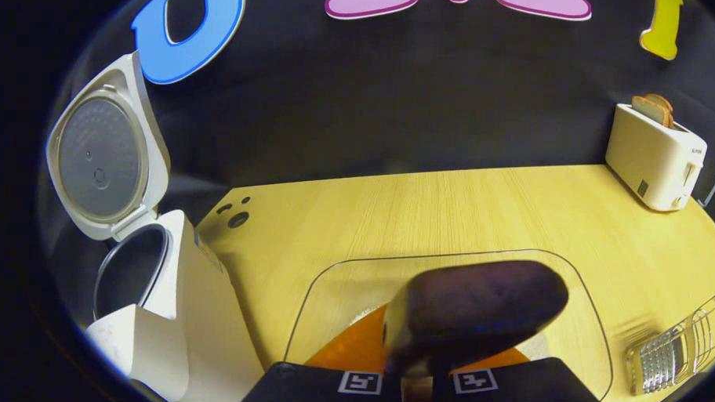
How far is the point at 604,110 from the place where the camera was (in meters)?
0.257

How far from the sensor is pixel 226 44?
277 millimetres

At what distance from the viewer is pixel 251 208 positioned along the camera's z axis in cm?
53.7

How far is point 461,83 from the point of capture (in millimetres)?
309

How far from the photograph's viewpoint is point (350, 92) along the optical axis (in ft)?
1.160

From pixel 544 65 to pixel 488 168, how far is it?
0.834 feet

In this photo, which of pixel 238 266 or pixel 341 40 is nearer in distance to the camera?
pixel 341 40

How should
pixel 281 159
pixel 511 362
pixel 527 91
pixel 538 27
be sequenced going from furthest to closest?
pixel 281 159 → pixel 527 91 → pixel 538 27 → pixel 511 362

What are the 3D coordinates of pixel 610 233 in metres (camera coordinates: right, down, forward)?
(0.363, 0.057, 0.225)

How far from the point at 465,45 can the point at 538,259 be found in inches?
13.42

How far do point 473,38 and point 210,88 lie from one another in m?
0.429

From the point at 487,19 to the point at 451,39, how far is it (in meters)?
0.062

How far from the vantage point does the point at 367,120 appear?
39.7 centimetres

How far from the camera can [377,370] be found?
7.7 centimetres

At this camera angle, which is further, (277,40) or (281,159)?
(281,159)

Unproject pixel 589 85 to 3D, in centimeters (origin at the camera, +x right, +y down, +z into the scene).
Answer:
(36.5, -22.4, 23.5)

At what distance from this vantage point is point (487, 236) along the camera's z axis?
1.023 feet
